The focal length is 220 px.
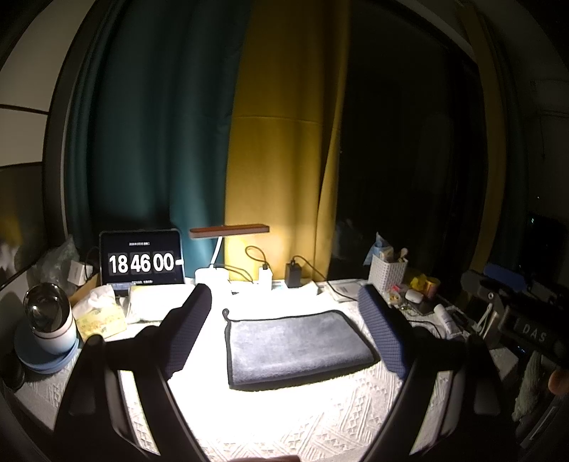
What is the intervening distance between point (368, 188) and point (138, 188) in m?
0.71

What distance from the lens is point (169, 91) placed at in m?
0.44

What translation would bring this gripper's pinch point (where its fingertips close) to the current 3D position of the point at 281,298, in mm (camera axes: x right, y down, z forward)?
(-6, 160, 469)

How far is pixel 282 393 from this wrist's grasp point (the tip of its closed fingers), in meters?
0.30

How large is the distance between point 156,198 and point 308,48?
0.60 meters

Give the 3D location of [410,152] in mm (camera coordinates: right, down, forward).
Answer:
(481, -291, 686)

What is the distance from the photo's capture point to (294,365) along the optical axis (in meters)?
0.35

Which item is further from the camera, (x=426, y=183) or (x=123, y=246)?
(x=426, y=183)

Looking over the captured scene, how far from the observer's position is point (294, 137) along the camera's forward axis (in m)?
0.52

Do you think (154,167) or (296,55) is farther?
(154,167)

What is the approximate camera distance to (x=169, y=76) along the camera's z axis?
0.42m

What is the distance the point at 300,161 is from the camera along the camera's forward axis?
1.815 ft

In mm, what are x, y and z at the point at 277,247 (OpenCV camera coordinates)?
(-18, 52, 633)

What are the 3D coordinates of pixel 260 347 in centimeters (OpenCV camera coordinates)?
(-4.8, 24.3, 40.2)

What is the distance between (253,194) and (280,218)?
101 mm

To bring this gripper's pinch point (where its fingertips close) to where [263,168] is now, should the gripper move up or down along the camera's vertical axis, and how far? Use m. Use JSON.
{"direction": "up", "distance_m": 0.193}

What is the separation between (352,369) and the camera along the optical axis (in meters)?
0.35

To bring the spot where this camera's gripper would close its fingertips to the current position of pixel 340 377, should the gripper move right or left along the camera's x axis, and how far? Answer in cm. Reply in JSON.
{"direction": "right", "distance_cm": 10.8}

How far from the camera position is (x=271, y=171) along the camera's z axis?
21.69 inches

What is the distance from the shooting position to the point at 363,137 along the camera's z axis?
620 millimetres

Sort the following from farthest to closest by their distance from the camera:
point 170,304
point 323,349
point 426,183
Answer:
point 426,183 > point 170,304 > point 323,349

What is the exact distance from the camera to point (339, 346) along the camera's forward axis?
0.40 m

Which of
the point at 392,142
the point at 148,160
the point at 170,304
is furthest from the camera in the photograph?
the point at 392,142

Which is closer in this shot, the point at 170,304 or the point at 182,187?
the point at 170,304

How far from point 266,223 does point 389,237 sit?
1.523 feet

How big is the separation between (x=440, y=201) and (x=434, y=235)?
0.16 metres

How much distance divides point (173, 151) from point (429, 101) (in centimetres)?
99.0
